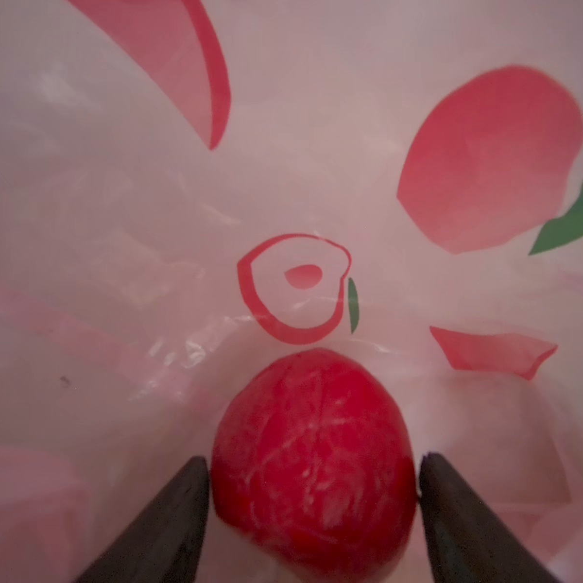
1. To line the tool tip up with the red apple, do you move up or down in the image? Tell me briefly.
In the picture, up.
